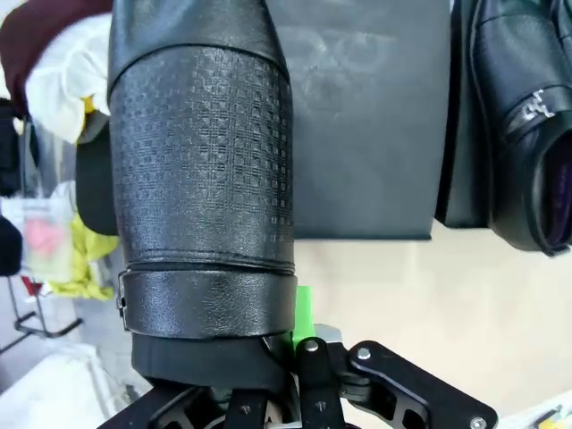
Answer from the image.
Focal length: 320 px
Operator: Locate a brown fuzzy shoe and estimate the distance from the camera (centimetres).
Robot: This image doesn't seem to have a brown fuzzy shoe in it.
